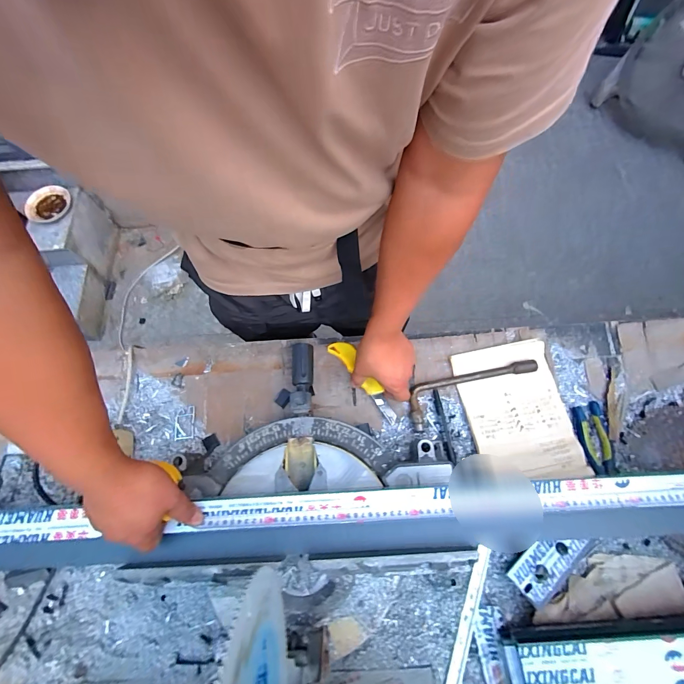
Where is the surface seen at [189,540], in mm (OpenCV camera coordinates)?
(-215, 280, 470)

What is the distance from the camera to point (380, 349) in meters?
0.511

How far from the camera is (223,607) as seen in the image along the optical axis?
0.470m

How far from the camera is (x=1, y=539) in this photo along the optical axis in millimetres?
464

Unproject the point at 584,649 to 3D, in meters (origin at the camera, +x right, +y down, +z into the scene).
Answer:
(0.325, 0.413, 0.447)

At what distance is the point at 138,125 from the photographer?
0.672 feet

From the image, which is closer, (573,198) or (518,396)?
(518,396)

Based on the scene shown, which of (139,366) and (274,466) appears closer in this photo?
(274,466)

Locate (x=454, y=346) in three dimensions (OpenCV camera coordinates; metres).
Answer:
(0.219, 0.009, 0.649)

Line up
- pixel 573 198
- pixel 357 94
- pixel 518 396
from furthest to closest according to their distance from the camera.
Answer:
pixel 573 198 → pixel 518 396 → pixel 357 94

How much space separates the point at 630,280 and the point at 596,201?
446 millimetres

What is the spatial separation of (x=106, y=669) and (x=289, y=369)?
526 mm

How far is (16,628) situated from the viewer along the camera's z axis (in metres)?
0.527

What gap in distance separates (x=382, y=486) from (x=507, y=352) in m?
0.352

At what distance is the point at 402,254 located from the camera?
0.398m

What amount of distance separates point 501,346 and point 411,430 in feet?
0.802

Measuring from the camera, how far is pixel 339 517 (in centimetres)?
45.6

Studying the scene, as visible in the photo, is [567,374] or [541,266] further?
[541,266]

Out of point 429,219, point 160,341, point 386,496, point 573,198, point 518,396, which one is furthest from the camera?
point 573,198

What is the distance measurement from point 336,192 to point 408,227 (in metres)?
0.101

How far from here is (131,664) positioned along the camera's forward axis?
19.61 inches

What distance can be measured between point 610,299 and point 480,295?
1.655 feet

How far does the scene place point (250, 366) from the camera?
654mm
